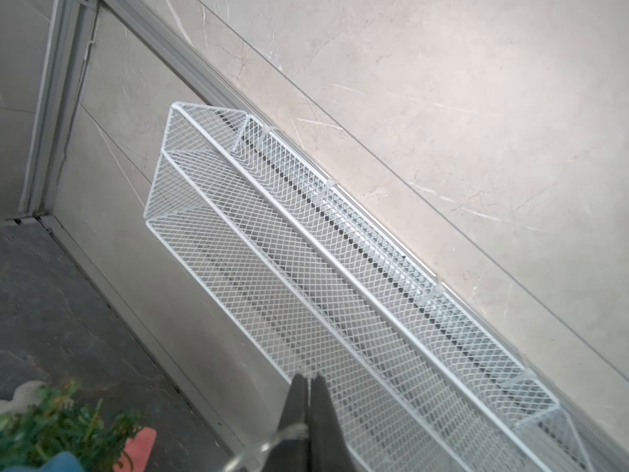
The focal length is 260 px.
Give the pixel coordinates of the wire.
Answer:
[272,443]

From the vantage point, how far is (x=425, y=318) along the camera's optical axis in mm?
285

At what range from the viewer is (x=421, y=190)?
281mm

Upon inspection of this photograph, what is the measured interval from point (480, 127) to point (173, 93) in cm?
39.8

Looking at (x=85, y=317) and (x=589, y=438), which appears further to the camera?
(x=85, y=317)

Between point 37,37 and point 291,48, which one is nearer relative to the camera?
point 291,48

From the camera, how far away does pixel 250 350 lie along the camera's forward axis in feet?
1.37

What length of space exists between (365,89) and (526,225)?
0.20 m

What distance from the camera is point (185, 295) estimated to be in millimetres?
447

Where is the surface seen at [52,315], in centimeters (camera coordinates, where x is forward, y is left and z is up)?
(41.3, 41.2, -11.7)

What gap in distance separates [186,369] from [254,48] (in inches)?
19.51

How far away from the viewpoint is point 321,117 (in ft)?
1.01

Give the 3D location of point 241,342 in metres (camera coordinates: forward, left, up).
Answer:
(0.422, 0.117, -0.159)

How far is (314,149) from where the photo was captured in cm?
31.9

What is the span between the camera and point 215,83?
12.71 inches

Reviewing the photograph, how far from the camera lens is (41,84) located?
1.430 feet

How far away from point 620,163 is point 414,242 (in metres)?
0.17

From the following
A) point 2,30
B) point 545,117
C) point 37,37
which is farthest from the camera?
point 37,37
